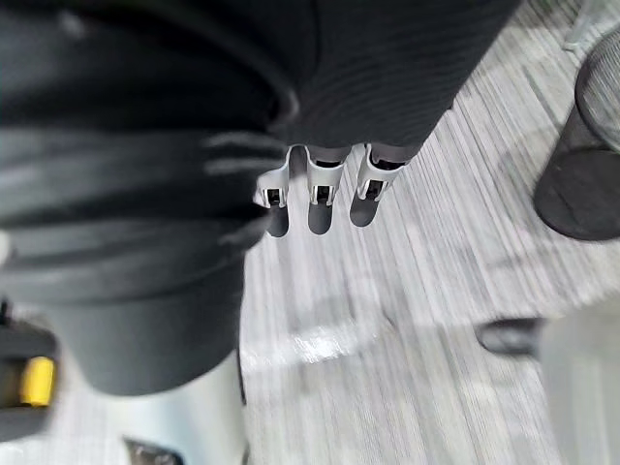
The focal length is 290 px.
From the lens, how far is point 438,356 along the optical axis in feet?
1.70

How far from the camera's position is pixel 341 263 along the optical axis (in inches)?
25.13

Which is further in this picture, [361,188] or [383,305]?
[383,305]

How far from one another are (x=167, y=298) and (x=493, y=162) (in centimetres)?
69.2

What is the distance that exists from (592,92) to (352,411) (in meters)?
0.58

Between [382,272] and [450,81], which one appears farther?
[382,272]

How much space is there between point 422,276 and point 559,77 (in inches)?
19.35

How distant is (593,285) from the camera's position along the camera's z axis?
0.47 metres

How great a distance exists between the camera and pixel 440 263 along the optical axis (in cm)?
56.3

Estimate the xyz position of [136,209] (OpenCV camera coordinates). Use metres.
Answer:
(-0.027, -0.005, 0.047)

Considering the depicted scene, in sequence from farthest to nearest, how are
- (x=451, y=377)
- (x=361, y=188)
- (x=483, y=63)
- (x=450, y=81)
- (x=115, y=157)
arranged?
(x=483, y=63)
(x=451, y=377)
(x=361, y=188)
(x=450, y=81)
(x=115, y=157)

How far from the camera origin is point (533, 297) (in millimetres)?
493

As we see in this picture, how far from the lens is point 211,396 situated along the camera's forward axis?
0.06 metres

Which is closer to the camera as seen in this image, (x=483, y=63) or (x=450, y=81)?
(x=450, y=81)

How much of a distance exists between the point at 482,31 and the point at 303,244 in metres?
0.64

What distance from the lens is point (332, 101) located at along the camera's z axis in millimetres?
68

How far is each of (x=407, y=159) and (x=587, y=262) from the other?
57.5cm

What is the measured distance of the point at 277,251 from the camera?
71.5cm

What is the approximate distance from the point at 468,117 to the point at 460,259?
0.32 meters

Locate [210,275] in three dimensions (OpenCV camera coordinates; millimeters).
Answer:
(-18, 6, 59)

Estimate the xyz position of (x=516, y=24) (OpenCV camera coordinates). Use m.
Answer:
(0.483, -0.491, 0.646)

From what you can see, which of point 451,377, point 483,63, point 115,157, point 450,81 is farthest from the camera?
point 483,63

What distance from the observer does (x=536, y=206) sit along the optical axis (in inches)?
20.83
